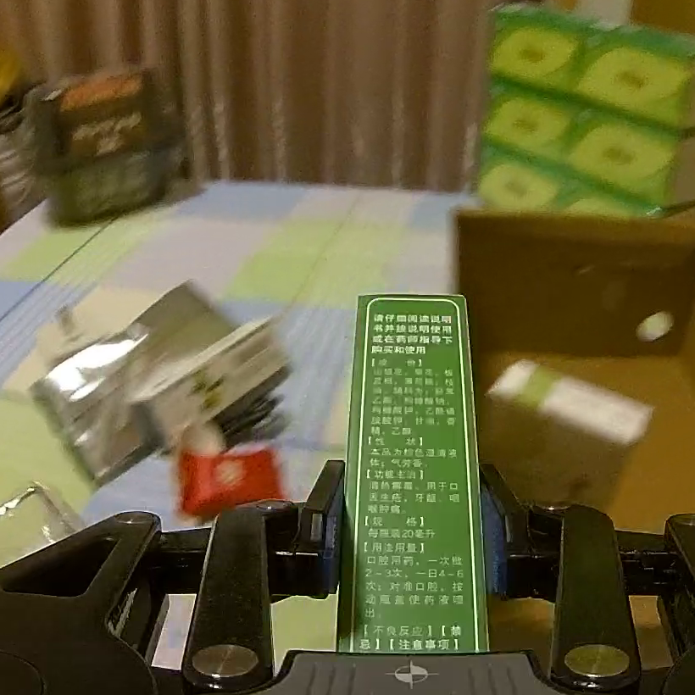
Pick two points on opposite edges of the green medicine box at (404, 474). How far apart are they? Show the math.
Real size ≈ 2.8 cm
Edge pixels: (344, 473), (481, 476)
Size in pixels = sqrt((481 - 344)^2 + (476 - 473)^2) = 137 px
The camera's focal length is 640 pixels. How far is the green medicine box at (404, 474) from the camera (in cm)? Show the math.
Distance from the camera = focal length * real size / size in pixels = 640 * 2.8 / 137 = 13.1 cm
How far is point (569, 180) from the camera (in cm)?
66.1
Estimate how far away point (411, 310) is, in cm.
16.3
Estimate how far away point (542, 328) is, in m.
0.508
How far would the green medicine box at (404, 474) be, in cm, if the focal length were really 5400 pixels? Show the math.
Distance from the camera = focal length * real size / size in pixels = 5400 * 2.8 / 137 = 110.4 cm
